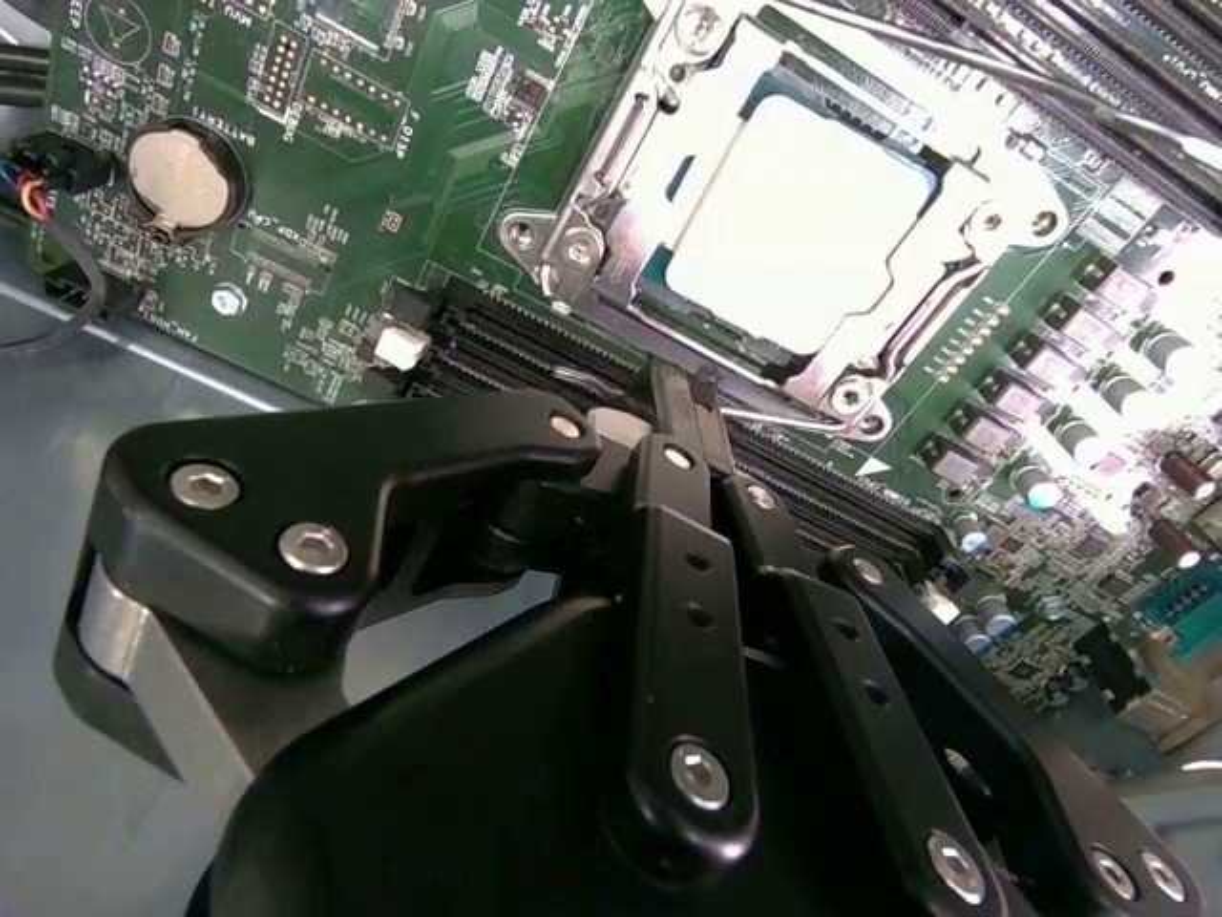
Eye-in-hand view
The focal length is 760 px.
how wide would u say the cpu at pixel (802, 213) is
(1) 1.7 inches
(2) 3.0 inches
1
The cover at pixel (631, 172) — depth?
(1) 5.8 inches
(2) 9.5 inches
1
distance camera the cpu at pixel (802, 213)
(1) 1.1 inches
(2) 5.8 inches
(3) 3.3 inches
(4) 1.9 inches
2
